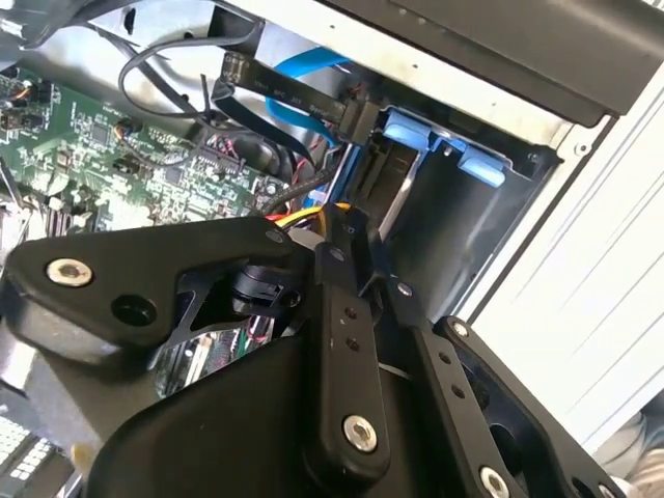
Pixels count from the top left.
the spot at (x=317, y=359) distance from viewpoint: 0.077 m
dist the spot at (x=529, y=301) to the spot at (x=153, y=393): 0.354 m
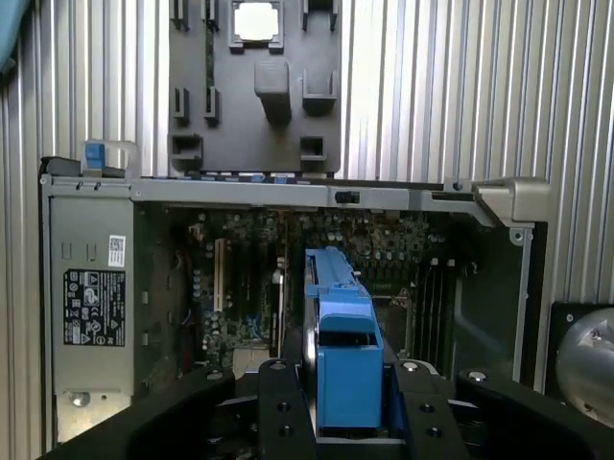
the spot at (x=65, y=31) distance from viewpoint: 0.452 m
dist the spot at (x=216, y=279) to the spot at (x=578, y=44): 0.538 m
